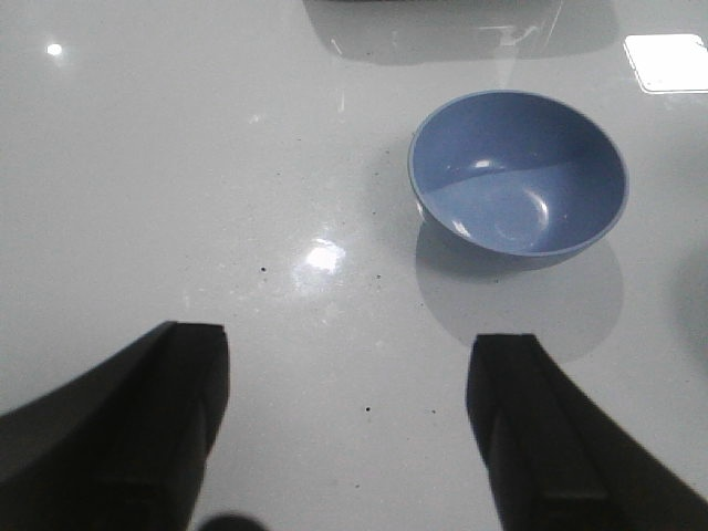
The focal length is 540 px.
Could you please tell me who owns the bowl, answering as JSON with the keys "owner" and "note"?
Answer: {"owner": null, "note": "I can't tell who owns the bowl from the photo."}
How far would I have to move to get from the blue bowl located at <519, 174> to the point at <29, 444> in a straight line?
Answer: Somewhere around 370 mm.
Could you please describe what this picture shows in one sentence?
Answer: A blue bowl sits on a glossy, pale surface with a few dark specks, while the dark, blurry fingers of a gripper reach in from the bottom of the view.
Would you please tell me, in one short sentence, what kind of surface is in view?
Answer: It is a smooth, shiny, pale grey-white surface.
